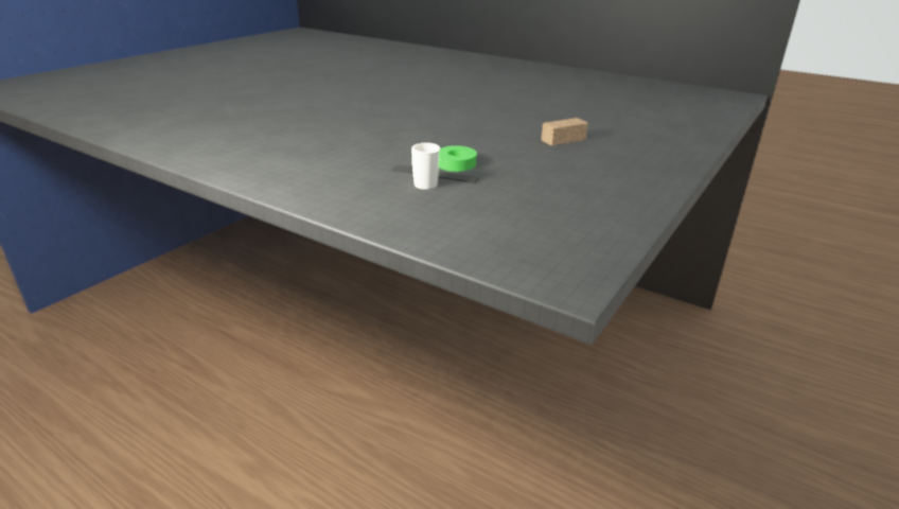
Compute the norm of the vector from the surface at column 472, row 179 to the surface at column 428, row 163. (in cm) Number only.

8.3

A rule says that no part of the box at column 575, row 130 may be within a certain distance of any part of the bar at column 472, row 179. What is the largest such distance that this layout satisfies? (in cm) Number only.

21.3

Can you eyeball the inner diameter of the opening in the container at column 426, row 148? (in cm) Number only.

3.7

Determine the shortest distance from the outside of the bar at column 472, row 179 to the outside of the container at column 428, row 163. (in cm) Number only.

1.3

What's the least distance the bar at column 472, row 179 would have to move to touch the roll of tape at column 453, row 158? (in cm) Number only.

1.7

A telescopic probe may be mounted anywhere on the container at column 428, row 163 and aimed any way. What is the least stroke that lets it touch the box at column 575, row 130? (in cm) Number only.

26.8

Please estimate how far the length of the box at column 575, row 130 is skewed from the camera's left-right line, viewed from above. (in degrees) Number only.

27

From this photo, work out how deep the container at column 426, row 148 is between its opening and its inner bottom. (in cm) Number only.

5.4

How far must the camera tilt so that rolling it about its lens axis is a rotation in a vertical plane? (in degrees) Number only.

30

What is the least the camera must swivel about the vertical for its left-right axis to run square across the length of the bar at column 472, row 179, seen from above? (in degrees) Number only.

70

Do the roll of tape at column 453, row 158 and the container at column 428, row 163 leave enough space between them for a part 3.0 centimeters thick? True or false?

True.

